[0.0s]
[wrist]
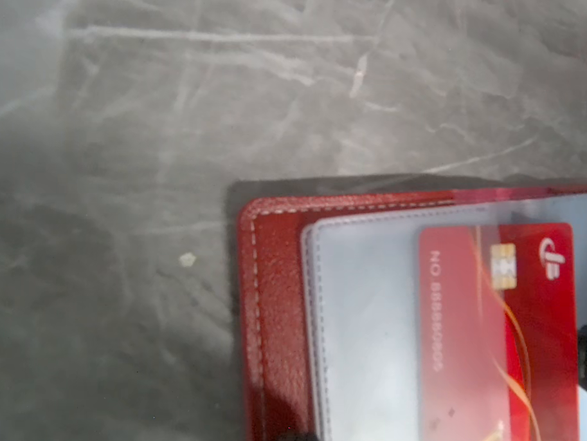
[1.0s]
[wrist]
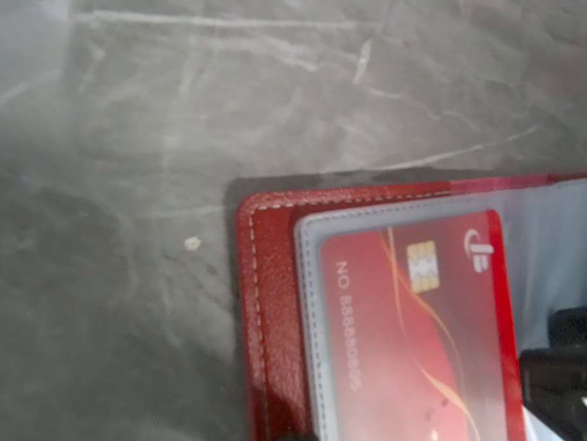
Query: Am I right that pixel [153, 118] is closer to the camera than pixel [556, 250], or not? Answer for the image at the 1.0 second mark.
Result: Yes.
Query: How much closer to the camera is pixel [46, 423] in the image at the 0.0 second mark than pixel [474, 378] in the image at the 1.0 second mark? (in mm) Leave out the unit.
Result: 31
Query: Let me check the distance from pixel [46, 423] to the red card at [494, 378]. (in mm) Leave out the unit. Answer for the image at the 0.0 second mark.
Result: 102
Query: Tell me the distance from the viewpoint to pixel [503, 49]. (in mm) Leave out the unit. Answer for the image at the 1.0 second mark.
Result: 128
